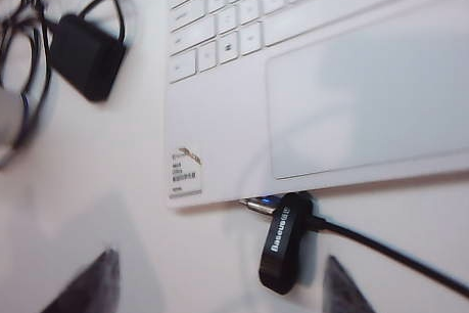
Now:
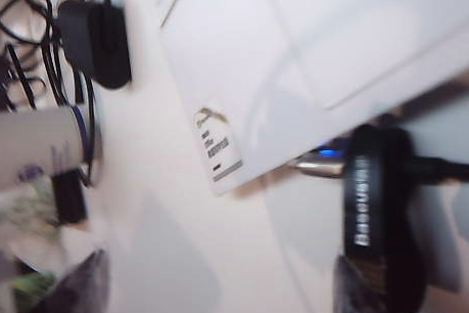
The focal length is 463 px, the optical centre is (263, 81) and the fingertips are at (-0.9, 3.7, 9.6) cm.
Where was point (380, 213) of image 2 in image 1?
[288, 238]
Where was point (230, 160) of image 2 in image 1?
[191, 187]
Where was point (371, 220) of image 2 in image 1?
[282, 240]
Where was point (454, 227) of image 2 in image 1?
[319, 255]
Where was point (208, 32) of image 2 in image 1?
[212, 105]
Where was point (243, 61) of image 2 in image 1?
[231, 133]
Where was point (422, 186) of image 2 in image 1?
[309, 231]
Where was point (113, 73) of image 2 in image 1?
[99, 90]
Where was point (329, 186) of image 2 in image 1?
[262, 218]
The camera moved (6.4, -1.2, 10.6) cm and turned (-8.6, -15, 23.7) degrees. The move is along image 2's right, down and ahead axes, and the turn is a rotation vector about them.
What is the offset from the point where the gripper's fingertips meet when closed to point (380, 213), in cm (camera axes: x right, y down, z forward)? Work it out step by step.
In image 1: (288, 238)
Lens distortion: small
With the camera's turn undone = (288, 238) rotated by (8.6, 15, -23.7) degrees = (458, 124)
Shift in y = 124 − 213 = -89 px
Pixels from centre = 124 − 81 = 43 px
Depth = (focal length × move down − pixels from centre × move ahead) ÷ shift = (463 × (-1.2) − 43 × 10.6) ÷ (-89) = (-555.6 − 455.8) ÷ (-89) = -1011.4 ÷ (-89) = 11.4 cm
Right of the camera = (x − centre x) × depth ÷ focal length = (380 − 263) × 11.4 ÷ 463 = 2.9 cm
Down from the camera = (y − centre y) × depth ÷ focal length = (213 − 81) × 11.4 ÷ 463 = 3.3 cm
Offset = (right, down, depth) − fingertips = (2.9, 3.3, 11.4) − (-0.9, 3.7, 9.6) = (3.8, -0.4, 1.8) cm
Would closing now pinch that exact spot? no
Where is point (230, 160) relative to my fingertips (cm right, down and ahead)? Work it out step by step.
In image 1: (191, 187)
Lens distortion: small
With the camera's turn undone = (191, 187) rotated by (8.6, 15, -23.7) degrees = (344, 112)
Shift in x = 344 − 230 = 114 px
Pixels from centre = 344 − 263 = 81 px
Depth = (focal length × move right − pixels from centre × move ahead) ÷ shift = (463 × 6.4 − 81 × 10.6) ÷ 114 = (2963.2 − 858.6) ÷ 114 = 2104.6 ÷ 114 = 18.5 cm
Right of the camera = (x − centre x) × depth ÷ focal length = (230 − 263) × 18.5 ÷ 463 = -1.3 cm
Down from the camera = (y − centre y) × depth ÷ focal length = (160 − 81) × 18.5 ÷ 463 = 3.2 cm
Offset = (right, down, depth) − fingertips = (-1.3, 3.2, 18.5) − (-0.9, 3.7, 9.6) = (-0.4, -0.5, 8.9) cm
Would closing now pinch that exact spot? no
